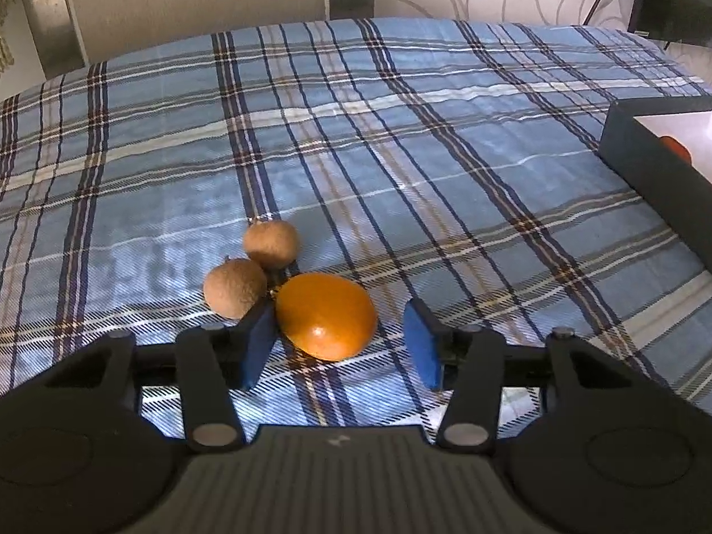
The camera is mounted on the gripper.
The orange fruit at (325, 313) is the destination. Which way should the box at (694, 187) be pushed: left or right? left
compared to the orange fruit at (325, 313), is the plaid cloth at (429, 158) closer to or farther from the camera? farther
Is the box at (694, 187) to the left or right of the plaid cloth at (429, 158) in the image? right
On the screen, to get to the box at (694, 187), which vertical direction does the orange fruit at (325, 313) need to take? up
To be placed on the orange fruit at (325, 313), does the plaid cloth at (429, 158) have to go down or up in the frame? down
